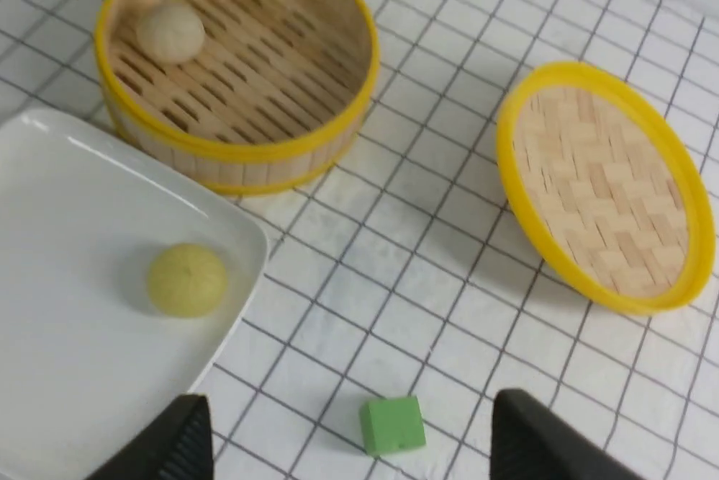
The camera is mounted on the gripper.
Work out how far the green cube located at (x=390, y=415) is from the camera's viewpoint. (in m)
Roughly 0.436 meters.

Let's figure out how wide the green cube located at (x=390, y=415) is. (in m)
Roughly 0.041 meters.

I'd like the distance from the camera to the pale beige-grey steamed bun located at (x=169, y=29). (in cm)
Roughly 53.3 centimeters.

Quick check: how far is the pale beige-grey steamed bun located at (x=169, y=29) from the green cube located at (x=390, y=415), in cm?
Roughly 35.2 centimeters.

